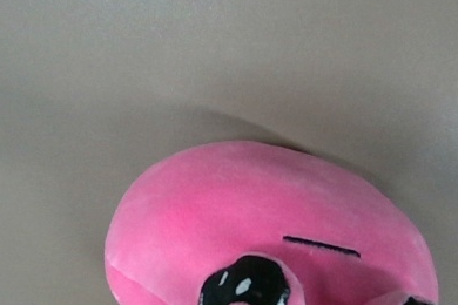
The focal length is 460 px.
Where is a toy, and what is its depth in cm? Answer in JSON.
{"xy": [250, 238], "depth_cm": 18.8}
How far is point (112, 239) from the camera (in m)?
0.223
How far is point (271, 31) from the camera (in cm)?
28.2
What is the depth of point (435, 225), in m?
0.328
